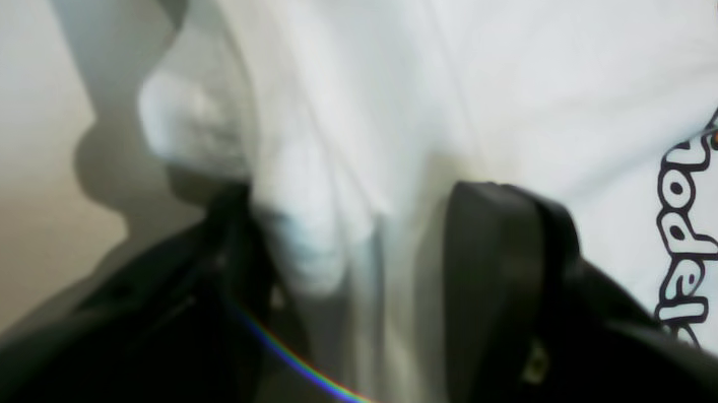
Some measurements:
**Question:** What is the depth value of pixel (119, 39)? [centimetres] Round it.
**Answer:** ~12 cm

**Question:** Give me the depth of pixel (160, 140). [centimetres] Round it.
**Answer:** ~12 cm

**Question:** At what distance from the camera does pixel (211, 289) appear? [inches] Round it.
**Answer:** ~3 in

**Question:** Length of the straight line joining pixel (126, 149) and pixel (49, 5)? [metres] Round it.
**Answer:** ~0.03 m

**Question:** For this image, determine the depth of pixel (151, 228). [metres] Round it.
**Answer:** ~0.12 m

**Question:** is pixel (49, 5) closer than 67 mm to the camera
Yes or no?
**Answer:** No

